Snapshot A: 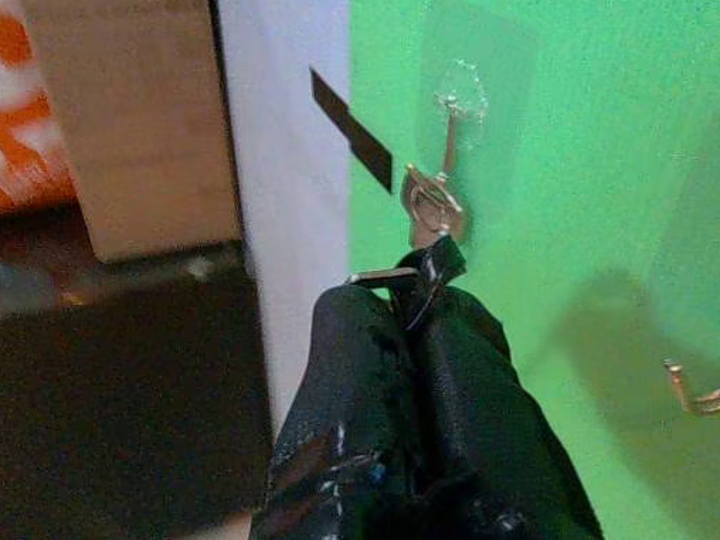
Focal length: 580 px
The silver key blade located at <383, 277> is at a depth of 9.6 centimetres.
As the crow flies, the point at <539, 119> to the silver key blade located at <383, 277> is 7.1 centimetres.
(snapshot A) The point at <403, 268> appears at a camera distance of 9.7 centimetres.
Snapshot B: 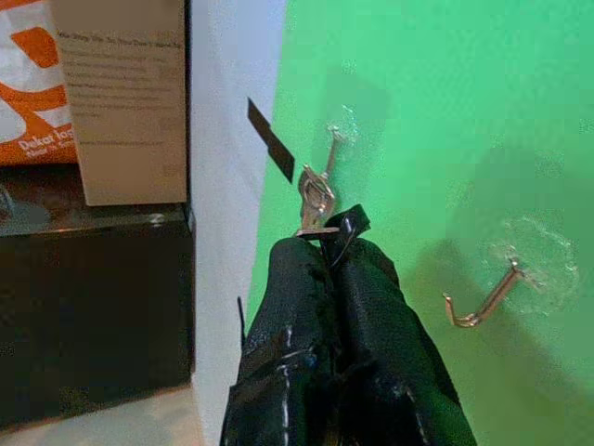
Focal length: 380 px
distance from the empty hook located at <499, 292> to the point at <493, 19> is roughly 7.8 centimetres
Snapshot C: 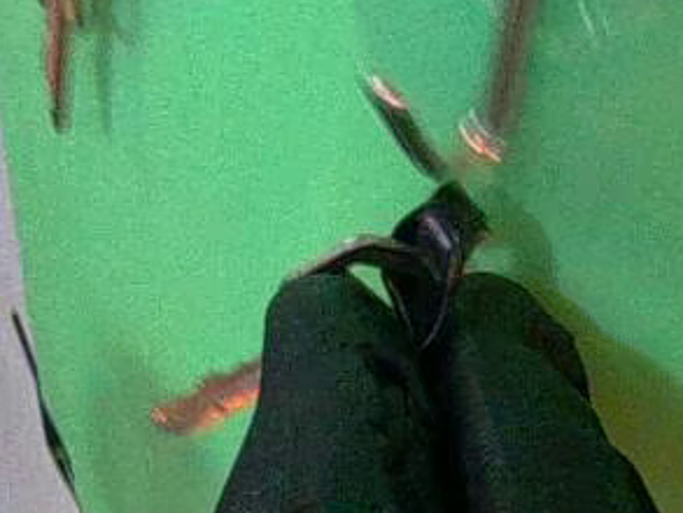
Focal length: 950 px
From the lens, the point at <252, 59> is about 14.1 centimetres away.
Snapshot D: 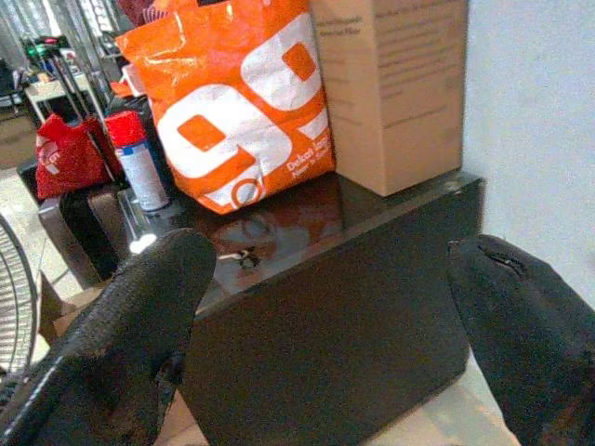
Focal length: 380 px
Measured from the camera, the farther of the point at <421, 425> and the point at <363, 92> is the point at <421, 425>.
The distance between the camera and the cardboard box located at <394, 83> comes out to 51.5 centimetres.
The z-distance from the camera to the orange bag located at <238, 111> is 55.9 centimetres.
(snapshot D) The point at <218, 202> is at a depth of 59.9 centimetres.
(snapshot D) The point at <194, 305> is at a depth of 8.9 centimetres.
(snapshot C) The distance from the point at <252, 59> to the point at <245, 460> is 8.3 centimetres.
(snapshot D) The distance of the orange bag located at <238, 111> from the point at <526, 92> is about 39.9 centimetres.
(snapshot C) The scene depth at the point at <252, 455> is 7.1 centimetres.
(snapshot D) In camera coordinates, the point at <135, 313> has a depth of 6.5 centimetres.
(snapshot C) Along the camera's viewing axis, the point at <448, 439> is 7.8 centimetres out.
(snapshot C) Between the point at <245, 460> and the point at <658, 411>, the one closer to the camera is the point at <245, 460>.
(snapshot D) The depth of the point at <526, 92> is 50.3 centimetres.
